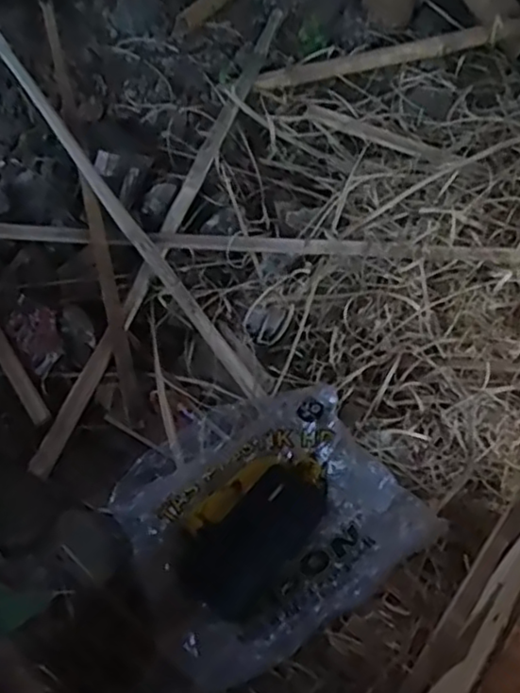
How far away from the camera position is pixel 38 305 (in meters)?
0.864

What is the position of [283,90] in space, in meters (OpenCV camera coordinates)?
(0.039, -0.432, 1.139)

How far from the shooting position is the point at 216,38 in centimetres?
120.0

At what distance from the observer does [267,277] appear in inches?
36.00

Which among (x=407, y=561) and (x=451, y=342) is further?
(x=451, y=342)

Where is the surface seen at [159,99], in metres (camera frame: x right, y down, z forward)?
(-0.172, -0.420, 1.142)

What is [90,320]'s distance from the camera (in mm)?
863

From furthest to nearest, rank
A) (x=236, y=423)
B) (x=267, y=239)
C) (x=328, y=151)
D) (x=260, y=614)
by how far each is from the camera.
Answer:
(x=328, y=151)
(x=267, y=239)
(x=236, y=423)
(x=260, y=614)

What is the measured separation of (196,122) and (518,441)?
27.83 inches

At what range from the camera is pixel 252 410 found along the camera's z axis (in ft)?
2.505

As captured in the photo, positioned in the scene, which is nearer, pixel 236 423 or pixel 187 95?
pixel 236 423

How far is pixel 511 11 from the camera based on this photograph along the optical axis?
1159mm

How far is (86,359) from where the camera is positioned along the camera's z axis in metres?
0.849

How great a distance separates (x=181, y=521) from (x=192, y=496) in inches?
1.16

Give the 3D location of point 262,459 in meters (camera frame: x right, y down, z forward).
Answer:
(0.003, 0.126, 0.736)

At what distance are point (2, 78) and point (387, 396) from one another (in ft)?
2.677

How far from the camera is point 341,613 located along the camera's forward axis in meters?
0.629

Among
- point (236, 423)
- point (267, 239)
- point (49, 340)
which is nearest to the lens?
point (236, 423)

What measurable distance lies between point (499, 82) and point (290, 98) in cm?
35.8

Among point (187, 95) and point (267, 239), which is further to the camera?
point (187, 95)

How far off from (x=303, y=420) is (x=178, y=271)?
0.307 meters

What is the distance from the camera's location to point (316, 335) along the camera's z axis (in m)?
0.882

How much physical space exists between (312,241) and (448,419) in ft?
0.994
